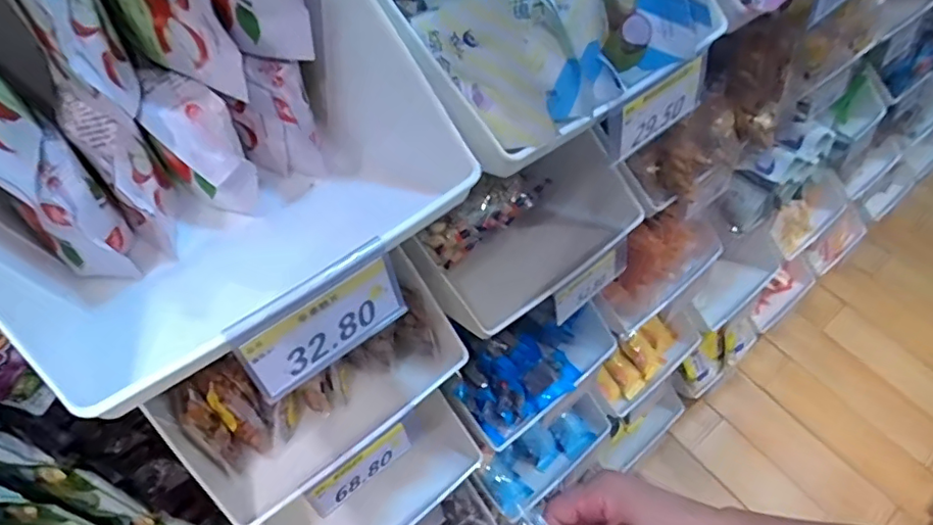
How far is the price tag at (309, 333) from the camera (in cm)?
27.3
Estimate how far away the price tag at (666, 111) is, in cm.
38.0
